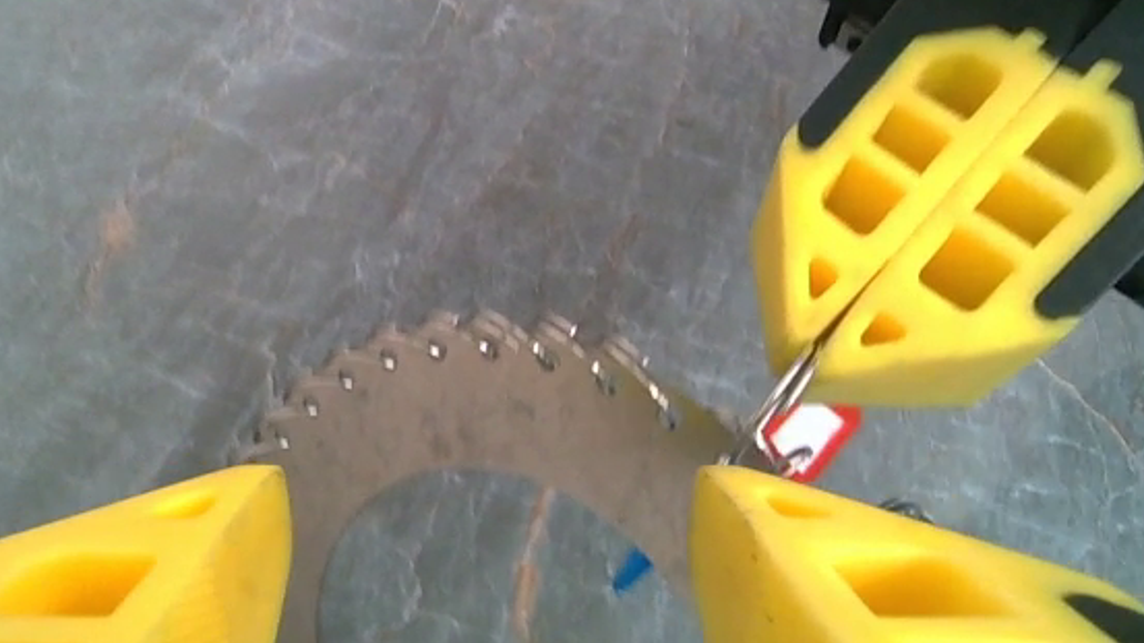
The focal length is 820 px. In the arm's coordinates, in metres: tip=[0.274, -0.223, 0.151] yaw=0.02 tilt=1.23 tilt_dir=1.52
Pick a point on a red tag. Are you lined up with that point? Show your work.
Red tag: pixel (803, 433)
Going straight down, the gripper lands: below the picture
Offset right in the picture ~ 0.128 m
Offset up in the picture ~ 0.090 m
Picture right, in the arm's axes = (cos(yaw), sin(yaw)) = (cos(0.02), sin(0.02)) = (1.000, 0.020)
Picture up, in the arm's axes = (-sin(yaw), cos(yaw)) = (-0.020, 1.000)
Move = offset right * picture right + offset up * picture up = 0.128 * (1.000, 0.020) + 0.090 * (-0.020, 1.000) = (0.126, 0.093) m
Target = tip + move = (0.274, -0.223) + (0.126, 0.093) = (0.400, -0.130) m
Distance to move = sqrt(0.126**2 + 0.093**2) = 0.157 m
Lined up (within 0.02 m)? 0.157 >= 0.02, so no
